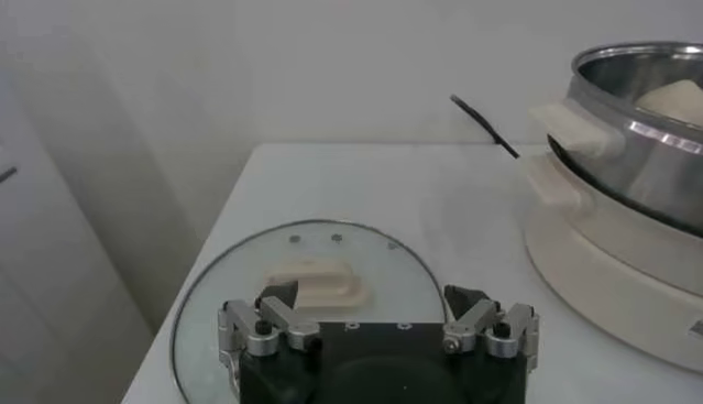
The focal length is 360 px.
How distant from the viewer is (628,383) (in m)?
0.32

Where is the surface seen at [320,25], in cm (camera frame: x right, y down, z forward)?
(-4.8, -27.3, 56.1)

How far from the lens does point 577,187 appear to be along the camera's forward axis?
1.083 ft

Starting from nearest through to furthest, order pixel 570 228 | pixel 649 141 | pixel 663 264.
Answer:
pixel 649 141
pixel 663 264
pixel 570 228

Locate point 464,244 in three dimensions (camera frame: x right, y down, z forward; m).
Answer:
(0.146, 0.055, 0.465)

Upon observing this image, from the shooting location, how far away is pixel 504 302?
0.39 metres

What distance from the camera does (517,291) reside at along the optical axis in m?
0.41

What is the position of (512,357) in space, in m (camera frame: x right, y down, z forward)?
(0.066, 0.064, 0.148)

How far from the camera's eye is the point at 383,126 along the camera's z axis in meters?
0.66

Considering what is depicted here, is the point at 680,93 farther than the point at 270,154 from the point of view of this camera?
No

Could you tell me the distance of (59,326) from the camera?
0.59 meters

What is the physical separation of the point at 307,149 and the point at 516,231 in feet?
1.23

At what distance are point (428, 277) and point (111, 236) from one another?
771 millimetres

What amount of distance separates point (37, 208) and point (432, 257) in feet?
1.95

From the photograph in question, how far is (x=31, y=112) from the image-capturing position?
649 millimetres

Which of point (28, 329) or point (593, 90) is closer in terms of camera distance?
point (593, 90)

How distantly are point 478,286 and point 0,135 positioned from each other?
26.20 inches

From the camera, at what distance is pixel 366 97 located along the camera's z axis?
62.7 cm

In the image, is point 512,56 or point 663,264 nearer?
point 663,264

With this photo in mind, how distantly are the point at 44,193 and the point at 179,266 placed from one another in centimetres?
37.5

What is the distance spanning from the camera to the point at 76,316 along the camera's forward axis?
2.044 feet

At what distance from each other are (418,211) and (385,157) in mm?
151

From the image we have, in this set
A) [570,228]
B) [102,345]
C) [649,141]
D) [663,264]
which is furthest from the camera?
[102,345]
